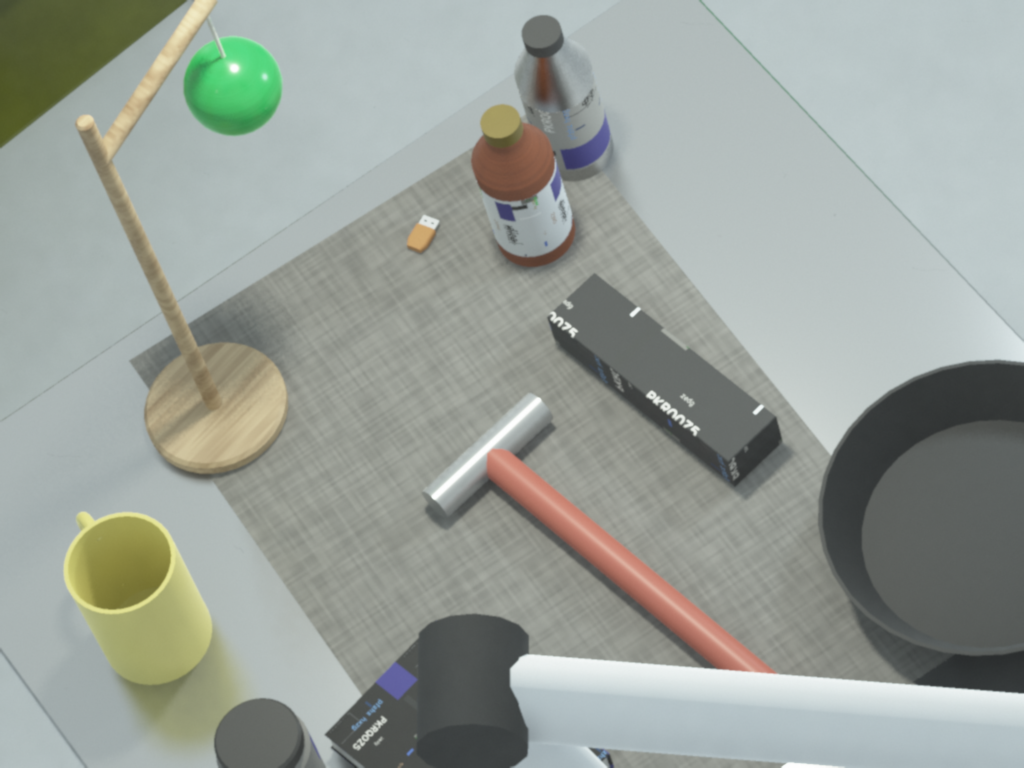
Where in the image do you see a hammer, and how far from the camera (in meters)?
(579, 531), 3.229 meters

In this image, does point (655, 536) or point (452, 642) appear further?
point (655, 536)

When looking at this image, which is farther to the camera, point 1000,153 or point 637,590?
point 1000,153

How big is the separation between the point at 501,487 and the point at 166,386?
28.2 cm

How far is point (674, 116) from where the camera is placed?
343.1 cm

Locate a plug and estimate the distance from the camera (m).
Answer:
(422, 234), 3.406 m

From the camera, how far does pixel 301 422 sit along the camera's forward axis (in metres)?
3.348

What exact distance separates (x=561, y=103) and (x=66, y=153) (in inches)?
48.92

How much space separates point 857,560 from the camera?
319.1 centimetres

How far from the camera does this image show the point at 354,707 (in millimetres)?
3191

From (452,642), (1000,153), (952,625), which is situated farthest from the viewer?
(1000,153)

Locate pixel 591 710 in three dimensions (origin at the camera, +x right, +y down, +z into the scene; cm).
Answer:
(4.6, 18.8, 255.4)

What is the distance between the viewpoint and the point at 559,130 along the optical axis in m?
3.356

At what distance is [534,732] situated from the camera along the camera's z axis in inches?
100.87

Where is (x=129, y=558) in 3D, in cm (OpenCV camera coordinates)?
(-28.0, 12.8, 325.3)

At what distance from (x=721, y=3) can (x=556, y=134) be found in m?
1.091

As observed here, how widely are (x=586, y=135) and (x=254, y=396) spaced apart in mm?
320

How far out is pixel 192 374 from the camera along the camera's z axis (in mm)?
3309

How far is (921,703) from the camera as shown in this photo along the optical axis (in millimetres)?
2563
